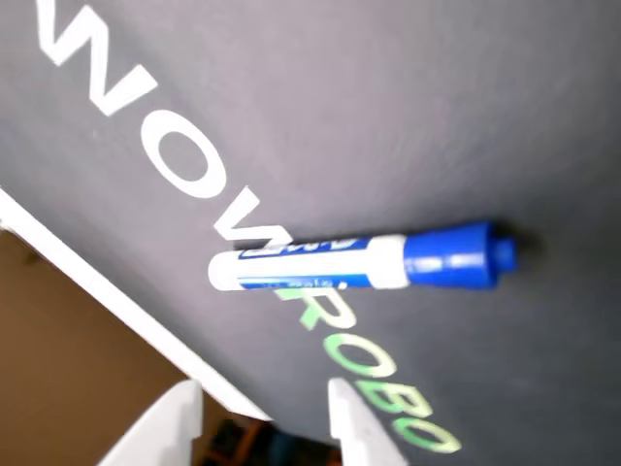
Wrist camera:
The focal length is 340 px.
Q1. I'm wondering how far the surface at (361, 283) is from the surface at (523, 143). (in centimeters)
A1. Estimated: 6.0 cm.

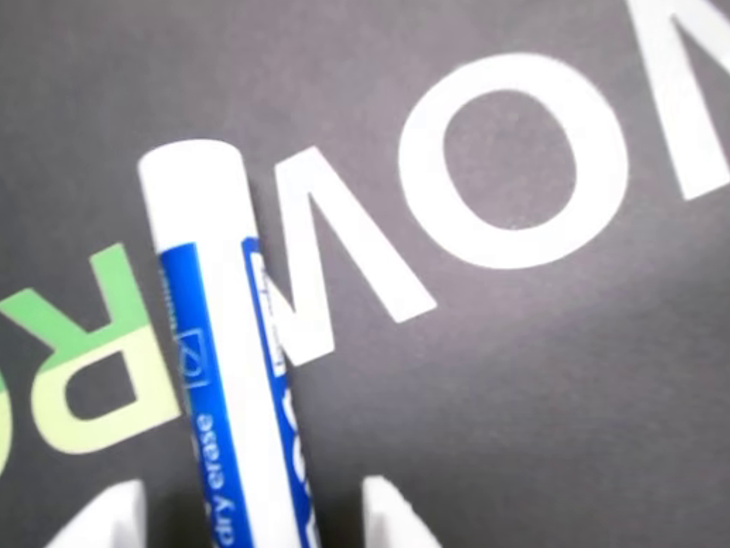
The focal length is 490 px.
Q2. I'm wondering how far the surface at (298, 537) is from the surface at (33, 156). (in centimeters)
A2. Estimated: 9.7 cm.

